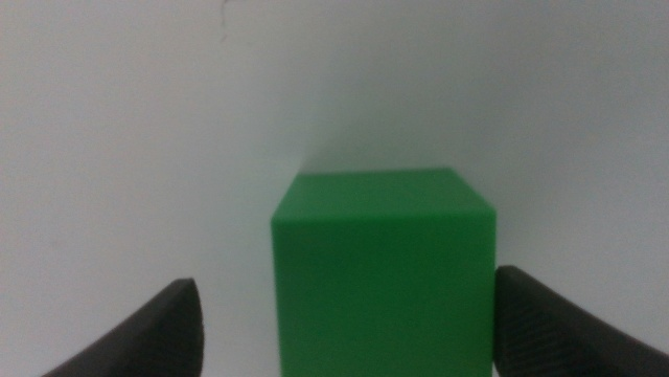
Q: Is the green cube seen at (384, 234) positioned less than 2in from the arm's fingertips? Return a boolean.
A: True
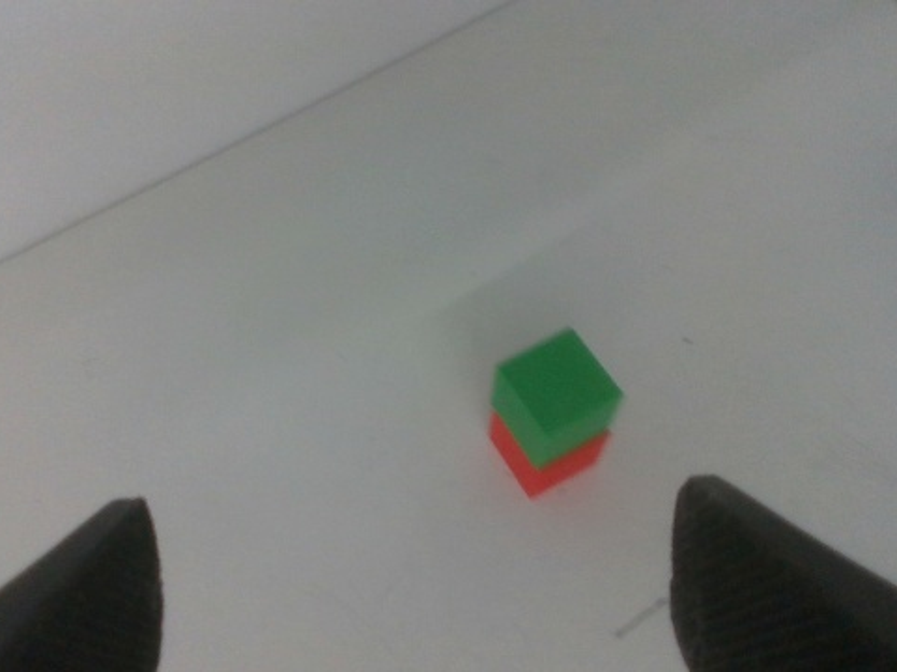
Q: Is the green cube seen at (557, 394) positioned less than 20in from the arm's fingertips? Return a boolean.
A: True
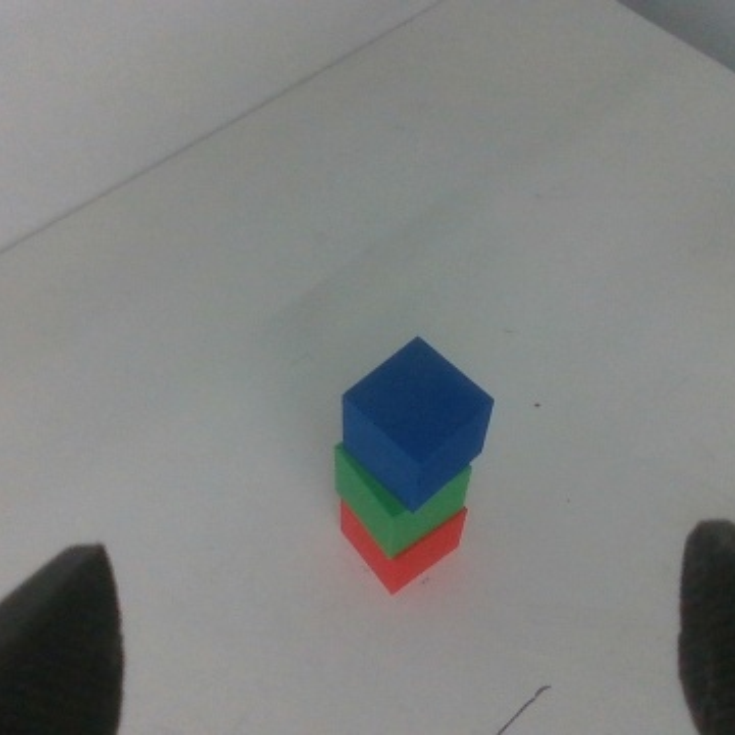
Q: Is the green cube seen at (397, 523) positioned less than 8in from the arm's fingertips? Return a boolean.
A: False
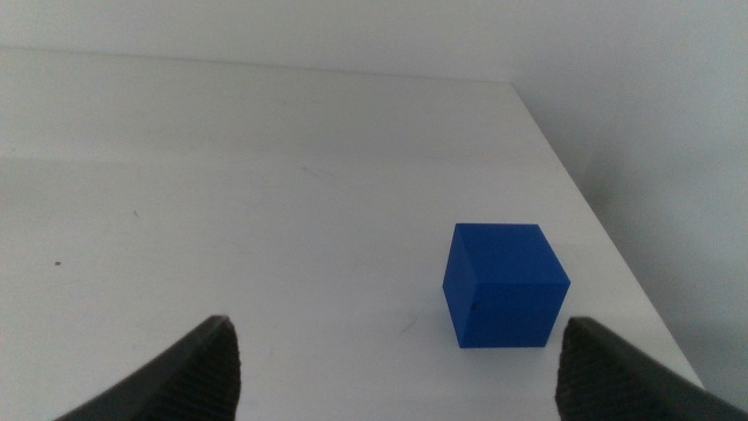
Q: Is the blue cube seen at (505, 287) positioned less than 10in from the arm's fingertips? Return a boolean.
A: True
